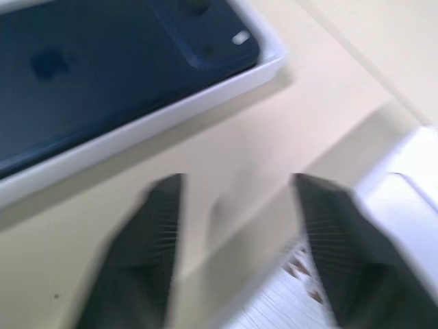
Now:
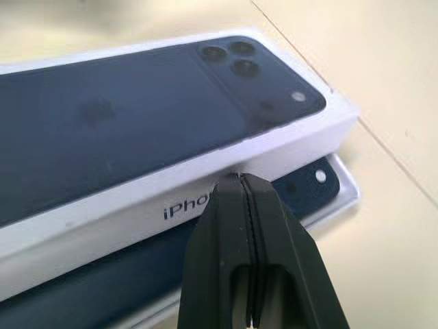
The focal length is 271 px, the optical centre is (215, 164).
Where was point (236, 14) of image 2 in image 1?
out of view
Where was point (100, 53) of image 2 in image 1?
out of view
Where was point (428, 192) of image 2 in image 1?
[383, 86]
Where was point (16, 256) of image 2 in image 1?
out of view
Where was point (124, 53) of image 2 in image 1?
out of view
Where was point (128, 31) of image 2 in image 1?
out of view
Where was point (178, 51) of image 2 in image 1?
out of view
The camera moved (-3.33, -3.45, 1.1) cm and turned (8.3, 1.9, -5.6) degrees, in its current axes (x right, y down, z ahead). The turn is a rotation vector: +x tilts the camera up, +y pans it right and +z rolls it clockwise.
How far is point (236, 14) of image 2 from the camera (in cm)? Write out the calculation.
Match in image 1: out of view, so can't triangulate
Depth ≈ 24.4 cm
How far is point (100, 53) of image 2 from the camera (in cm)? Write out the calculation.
Match in image 1: out of view, so can't triangulate
Depth ≈ 13.8 cm
